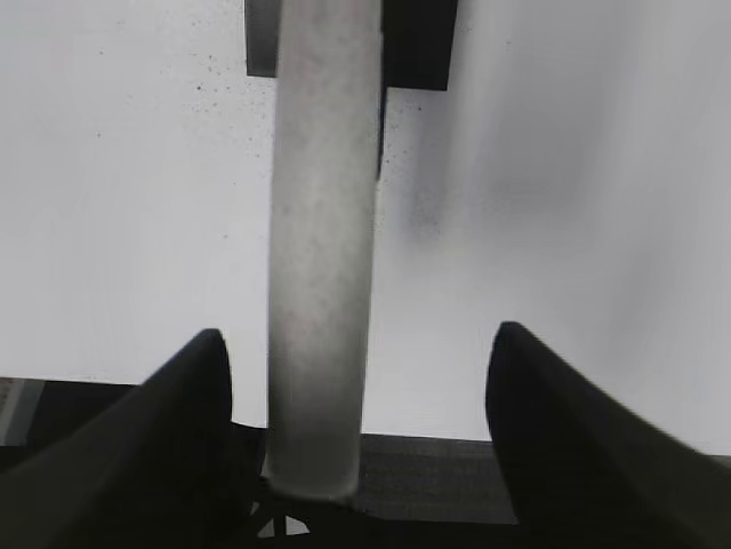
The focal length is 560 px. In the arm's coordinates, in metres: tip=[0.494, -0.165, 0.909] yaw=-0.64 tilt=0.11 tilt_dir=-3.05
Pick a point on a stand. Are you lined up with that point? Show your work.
Stand: at (418, 46)
Spot straight below the gripper: (362, 371)
Gap right in the image ≈ 0.013 m
Gap up in the image ≈ 0.048 m
Image right, in the arm's axes = (cos(yaw), sin(yaw)) = (cos(-0.64), sin(-0.64)) = (0.802, -0.597)
Image up, in the arm's axes = (-sin(yaw), cos(yaw)) = (0.597, 0.802)
Move = gap right · image right + gap up · image up = 0.013 · (0.802, -0.597) + 0.048 · (0.597, 0.802) = (0.039, 0.031) m
New position = tip + move = (0.494, -0.165) + (0.039, 0.031) = (0.533, -0.134) m
Length of the move = √(0.039² + 0.031²) = 0.050 m
Lined up (within 0.02 m)? 0.050 ≥ 0.02, so no
